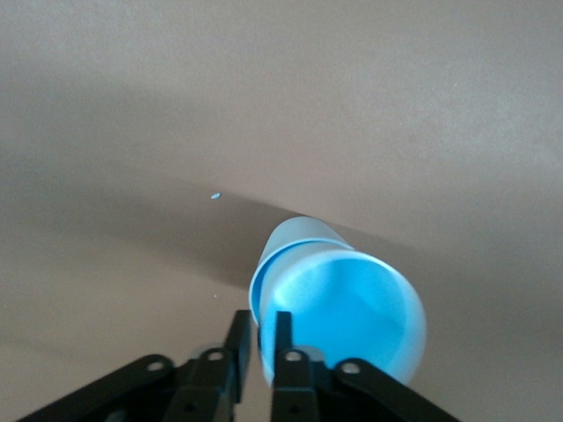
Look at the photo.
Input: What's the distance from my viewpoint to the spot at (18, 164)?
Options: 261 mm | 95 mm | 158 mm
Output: 261 mm
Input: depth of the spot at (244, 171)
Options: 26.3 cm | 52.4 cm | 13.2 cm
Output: 26.3 cm
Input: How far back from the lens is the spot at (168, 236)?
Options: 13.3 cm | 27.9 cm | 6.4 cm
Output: 27.9 cm
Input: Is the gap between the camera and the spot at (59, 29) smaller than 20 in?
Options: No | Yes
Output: Yes
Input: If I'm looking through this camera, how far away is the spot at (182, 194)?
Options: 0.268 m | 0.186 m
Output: 0.268 m
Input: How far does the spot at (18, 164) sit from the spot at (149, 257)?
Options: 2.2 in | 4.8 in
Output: 4.8 in
